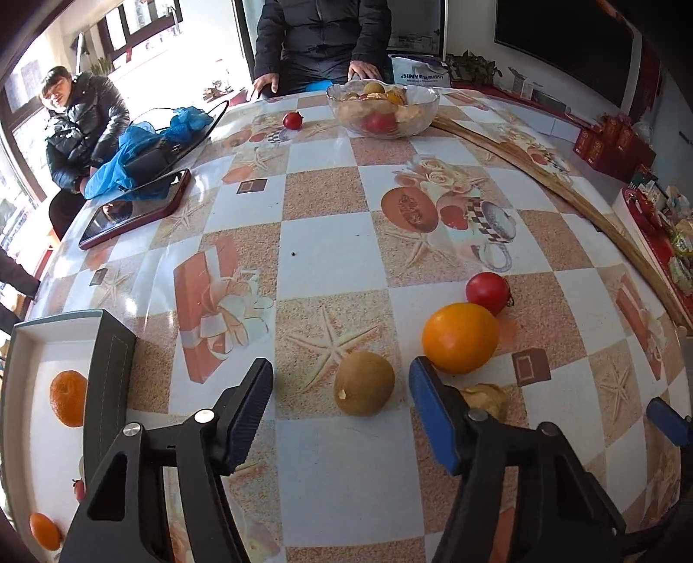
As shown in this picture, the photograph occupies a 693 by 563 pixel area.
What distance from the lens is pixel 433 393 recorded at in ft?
0.281

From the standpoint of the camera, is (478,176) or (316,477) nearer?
(316,477)

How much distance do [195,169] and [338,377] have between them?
27.9 cm

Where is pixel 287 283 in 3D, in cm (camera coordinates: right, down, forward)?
(-3.1, -0.7, 15.3)

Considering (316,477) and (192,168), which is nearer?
(316,477)

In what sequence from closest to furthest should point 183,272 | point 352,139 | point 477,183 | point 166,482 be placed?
point 166,482, point 183,272, point 477,183, point 352,139

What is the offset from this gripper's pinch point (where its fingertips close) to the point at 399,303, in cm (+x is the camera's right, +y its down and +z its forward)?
(3.2, -3.0, 1.1)

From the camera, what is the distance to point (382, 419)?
4.38 inches

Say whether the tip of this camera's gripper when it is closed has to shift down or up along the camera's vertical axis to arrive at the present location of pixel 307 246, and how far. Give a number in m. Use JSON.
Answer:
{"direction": "up", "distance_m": 0.066}

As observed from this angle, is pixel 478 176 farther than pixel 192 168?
No

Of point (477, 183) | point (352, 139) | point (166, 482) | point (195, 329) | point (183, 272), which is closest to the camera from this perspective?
point (166, 482)

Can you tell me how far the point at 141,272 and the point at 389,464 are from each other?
21.5 centimetres

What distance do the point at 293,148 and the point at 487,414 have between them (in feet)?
0.899

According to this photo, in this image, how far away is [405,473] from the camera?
0.316 feet

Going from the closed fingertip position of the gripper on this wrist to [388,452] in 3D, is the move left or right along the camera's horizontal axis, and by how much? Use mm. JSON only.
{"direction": "right", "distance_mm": 22}

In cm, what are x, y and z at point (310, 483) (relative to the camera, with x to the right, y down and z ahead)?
(-1.3, 8.3, 9.6)

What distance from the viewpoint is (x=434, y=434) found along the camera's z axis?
0.078m

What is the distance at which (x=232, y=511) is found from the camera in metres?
0.087

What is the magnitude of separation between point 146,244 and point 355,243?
0.602ft

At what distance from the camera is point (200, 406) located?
116 mm

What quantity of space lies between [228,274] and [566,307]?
0.226 metres

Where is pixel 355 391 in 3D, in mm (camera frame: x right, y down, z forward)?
(6, 38, 100)

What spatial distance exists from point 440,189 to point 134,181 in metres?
0.346

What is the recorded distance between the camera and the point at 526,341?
12.3 centimetres

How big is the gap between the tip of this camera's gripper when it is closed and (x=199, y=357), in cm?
7.8

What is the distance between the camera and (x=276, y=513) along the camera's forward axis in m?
0.088

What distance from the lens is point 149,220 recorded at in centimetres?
20.3
